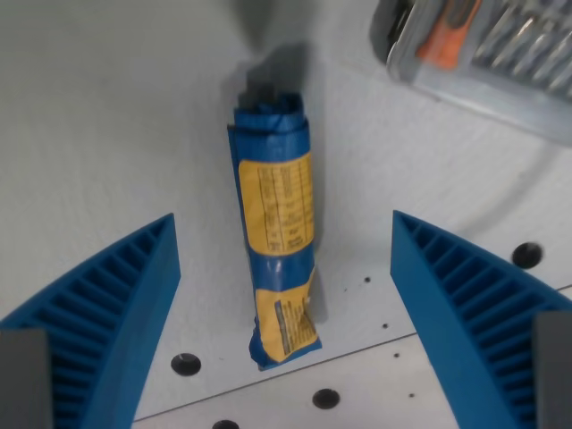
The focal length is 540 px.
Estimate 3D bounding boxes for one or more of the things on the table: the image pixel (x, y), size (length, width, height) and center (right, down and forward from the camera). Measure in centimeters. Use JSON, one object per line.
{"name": "blue rolled wrapper", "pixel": [270, 143], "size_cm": [14.6, 3.7, 3.3], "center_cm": [-0.5, 1.3, 27.6]}

